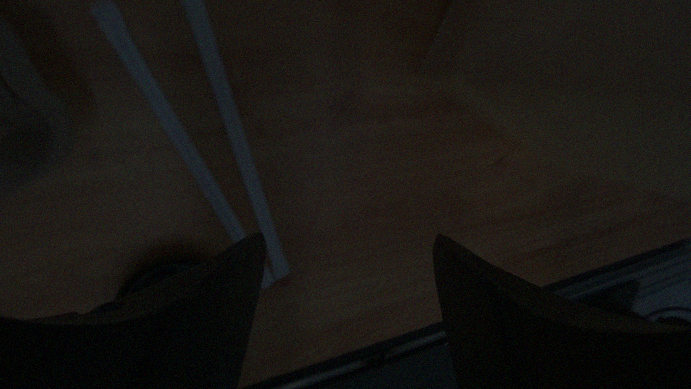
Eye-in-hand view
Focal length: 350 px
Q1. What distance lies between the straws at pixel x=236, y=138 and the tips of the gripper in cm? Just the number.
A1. 16.1

